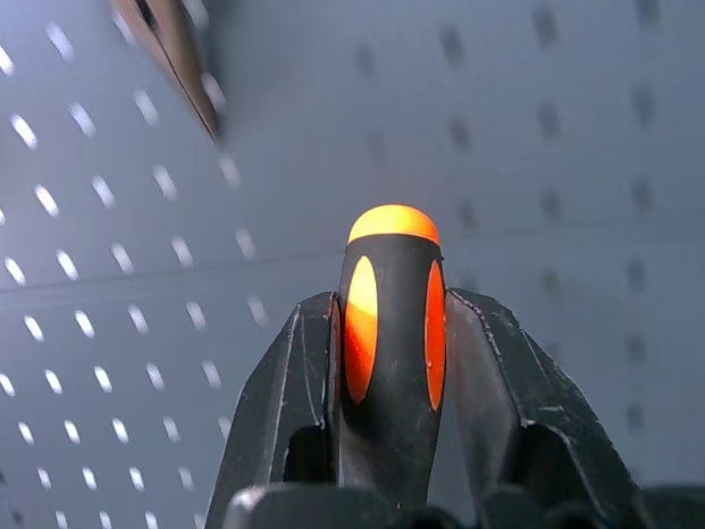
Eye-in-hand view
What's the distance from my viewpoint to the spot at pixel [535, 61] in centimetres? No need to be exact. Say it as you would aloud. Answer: twelve centimetres
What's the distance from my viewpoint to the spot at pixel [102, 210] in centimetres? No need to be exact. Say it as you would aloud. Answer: fifteen centimetres
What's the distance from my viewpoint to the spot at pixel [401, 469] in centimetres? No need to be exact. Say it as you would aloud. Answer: nine centimetres
